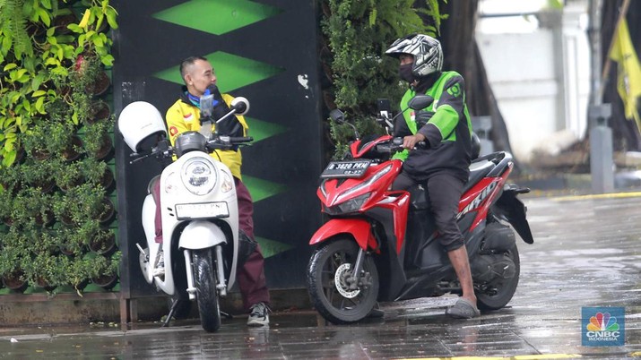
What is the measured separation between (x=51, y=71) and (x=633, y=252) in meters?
7.91

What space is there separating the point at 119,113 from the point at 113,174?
55 cm

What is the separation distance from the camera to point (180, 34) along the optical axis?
19.1m

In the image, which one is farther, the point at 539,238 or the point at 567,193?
the point at 567,193

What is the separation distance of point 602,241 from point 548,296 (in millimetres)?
7987

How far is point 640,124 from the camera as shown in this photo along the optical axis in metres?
49.1

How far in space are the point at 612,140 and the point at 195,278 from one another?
32104 millimetres

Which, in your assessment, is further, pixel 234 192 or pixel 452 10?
pixel 452 10

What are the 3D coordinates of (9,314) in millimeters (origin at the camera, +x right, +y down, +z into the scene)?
(-2270, 985, 19781)

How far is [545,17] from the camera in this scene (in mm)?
48281

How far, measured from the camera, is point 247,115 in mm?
19187

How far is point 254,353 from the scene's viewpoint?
15.6 m

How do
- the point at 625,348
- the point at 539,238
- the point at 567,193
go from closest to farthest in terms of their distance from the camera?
the point at 625,348 < the point at 539,238 < the point at 567,193

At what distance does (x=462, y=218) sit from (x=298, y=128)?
5.14ft

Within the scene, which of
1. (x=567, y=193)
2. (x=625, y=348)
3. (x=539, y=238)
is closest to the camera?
(x=625, y=348)

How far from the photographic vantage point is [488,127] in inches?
1842

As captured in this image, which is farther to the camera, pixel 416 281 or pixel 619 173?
pixel 619 173

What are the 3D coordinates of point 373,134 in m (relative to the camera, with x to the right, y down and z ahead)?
(0.38, -0.33, 19.61)

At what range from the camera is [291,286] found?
19.4 metres

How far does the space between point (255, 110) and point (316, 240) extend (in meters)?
2.13

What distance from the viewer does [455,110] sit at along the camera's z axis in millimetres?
17609

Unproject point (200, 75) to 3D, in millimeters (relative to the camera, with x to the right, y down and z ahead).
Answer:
(-805, -700, 18156)

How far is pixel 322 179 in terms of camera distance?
58.5 feet
